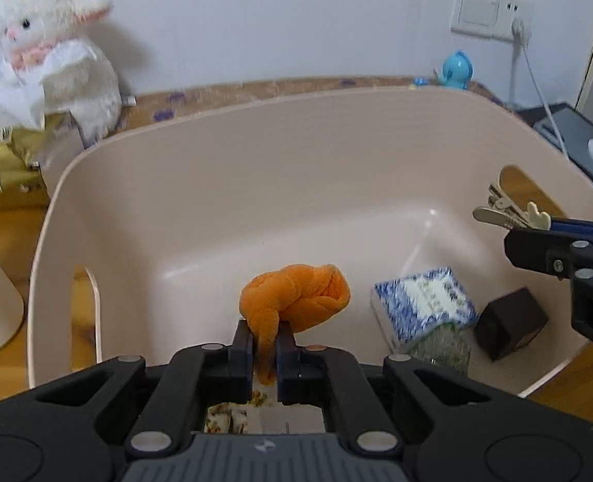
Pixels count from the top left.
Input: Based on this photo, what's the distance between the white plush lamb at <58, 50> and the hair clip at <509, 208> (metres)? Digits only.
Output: 0.436
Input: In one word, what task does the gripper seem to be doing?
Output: Picking
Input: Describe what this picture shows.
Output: A black gripper holds a twisted orange cloth item over a pale bin containing a few small objects, with a white plush toy on the table behind it.
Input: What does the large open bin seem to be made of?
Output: It seems to be made of smooth, pale plastic.
